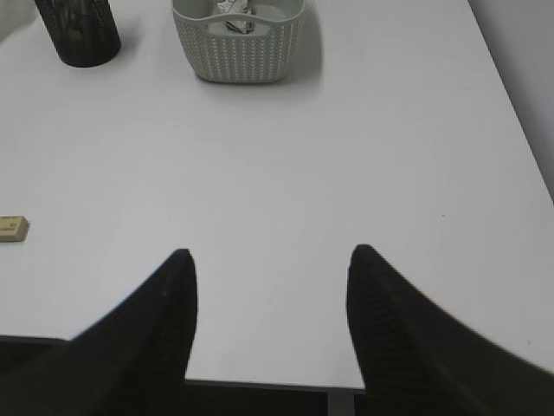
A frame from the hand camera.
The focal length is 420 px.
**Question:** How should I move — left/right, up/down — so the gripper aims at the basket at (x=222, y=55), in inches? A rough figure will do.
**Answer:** left by 2 inches and up by 1 inch

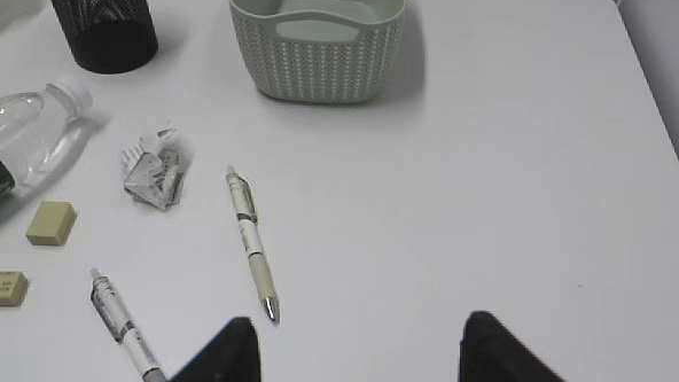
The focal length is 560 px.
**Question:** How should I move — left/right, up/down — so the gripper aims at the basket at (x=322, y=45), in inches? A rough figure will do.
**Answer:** left by 1 inch and up by 1 inch

